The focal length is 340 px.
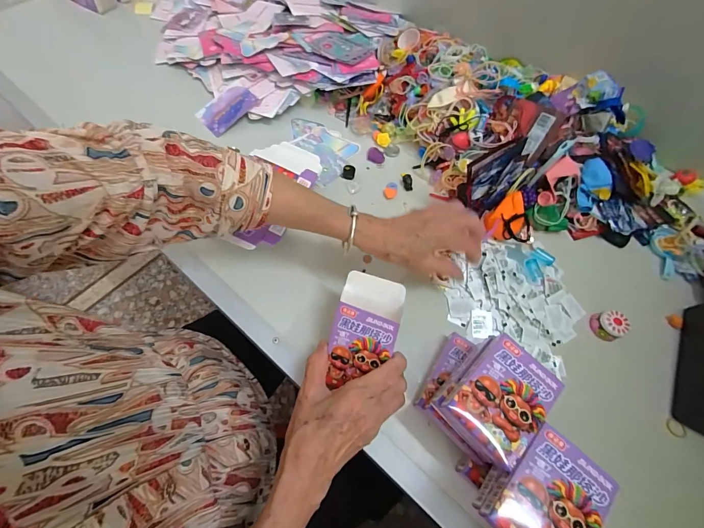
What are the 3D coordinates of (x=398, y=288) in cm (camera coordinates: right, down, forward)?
(4.6, 2.4, 33.6)

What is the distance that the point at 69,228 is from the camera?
22.5 cm

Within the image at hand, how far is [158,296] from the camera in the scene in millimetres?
1051

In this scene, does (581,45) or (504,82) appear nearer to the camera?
(504,82)

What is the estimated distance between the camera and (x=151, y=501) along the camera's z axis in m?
0.241

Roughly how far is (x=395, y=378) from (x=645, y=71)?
677 millimetres

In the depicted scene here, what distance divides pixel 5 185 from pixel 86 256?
116 millimetres

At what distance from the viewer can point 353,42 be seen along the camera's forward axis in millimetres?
565

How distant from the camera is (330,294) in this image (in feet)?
1.359

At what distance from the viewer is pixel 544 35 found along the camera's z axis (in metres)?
0.621

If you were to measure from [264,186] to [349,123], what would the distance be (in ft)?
0.966

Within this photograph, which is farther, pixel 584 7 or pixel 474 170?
pixel 584 7

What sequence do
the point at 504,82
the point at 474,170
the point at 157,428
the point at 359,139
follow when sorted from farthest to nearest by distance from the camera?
1. the point at 359,139
2. the point at 504,82
3. the point at 474,170
4. the point at 157,428

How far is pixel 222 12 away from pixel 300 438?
74.9 centimetres

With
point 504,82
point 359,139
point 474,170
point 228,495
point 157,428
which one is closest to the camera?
point 157,428

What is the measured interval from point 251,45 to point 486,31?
0.462m

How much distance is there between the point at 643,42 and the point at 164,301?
1.257 metres

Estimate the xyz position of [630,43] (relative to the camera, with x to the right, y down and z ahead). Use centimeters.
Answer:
(45.5, -36.1, 55.0)

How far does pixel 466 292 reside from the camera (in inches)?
16.54

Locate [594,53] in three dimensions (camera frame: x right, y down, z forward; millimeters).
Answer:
(426, -371, 592)

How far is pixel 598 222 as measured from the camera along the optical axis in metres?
0.475

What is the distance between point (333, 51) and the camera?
539 millimetres
